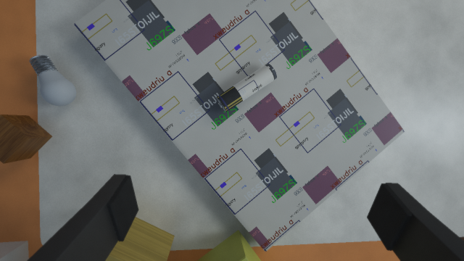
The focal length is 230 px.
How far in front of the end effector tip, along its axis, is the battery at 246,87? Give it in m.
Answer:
0.094 metres
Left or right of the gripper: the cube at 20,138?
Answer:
Left
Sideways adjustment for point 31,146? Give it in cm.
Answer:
16.9 centimetres left
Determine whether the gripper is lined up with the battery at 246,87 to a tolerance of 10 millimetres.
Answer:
Nope
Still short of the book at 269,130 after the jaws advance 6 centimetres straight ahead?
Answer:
Yep
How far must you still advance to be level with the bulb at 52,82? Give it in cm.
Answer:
8.8 centimetres
